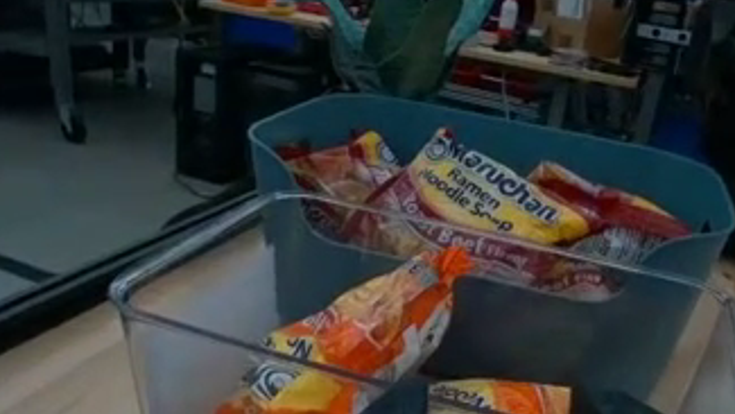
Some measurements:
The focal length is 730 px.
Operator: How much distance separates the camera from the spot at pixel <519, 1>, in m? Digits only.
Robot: 3.02
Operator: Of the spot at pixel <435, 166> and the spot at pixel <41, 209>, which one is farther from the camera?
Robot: spot at pixel <41, 209>
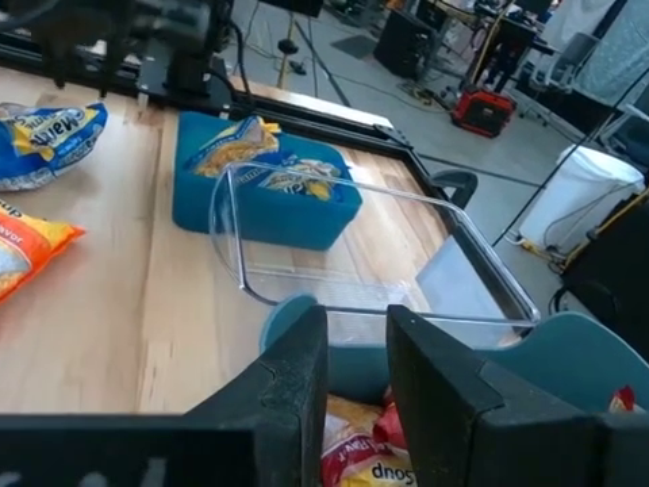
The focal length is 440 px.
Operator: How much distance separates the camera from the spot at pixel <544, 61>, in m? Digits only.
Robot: 4.59
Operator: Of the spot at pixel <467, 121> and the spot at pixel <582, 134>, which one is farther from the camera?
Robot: spot at pixel <582, 134>
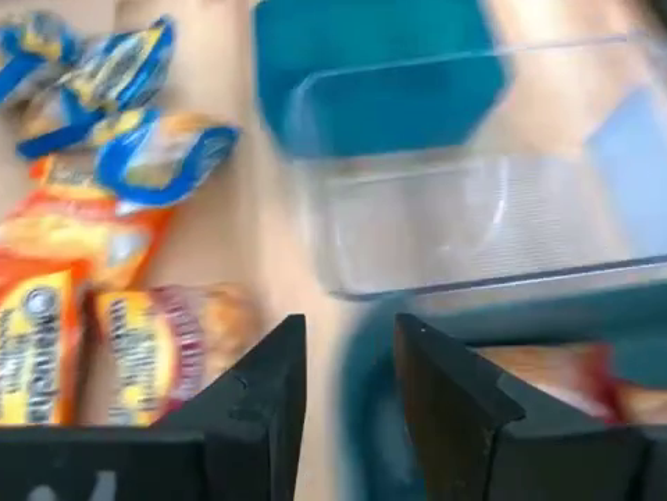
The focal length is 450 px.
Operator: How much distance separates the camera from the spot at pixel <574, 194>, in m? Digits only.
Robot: 0.36
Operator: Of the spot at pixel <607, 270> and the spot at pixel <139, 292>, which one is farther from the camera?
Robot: spot at pixel <139, 292>
